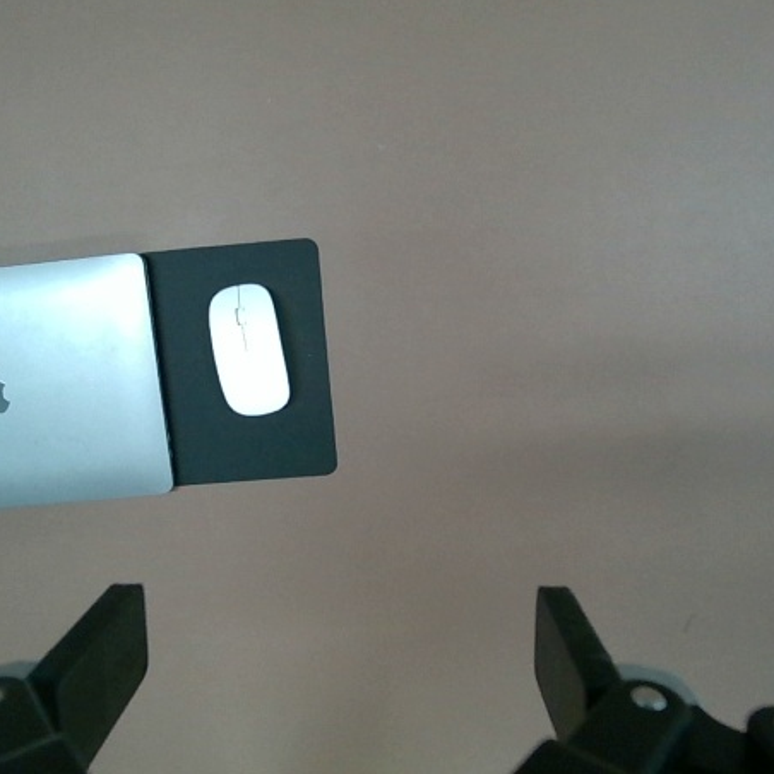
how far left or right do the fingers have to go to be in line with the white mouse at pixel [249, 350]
Left: 10.4 centimeters.
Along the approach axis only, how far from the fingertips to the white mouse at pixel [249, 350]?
41.0 centimeters.
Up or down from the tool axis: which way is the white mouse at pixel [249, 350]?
Up.
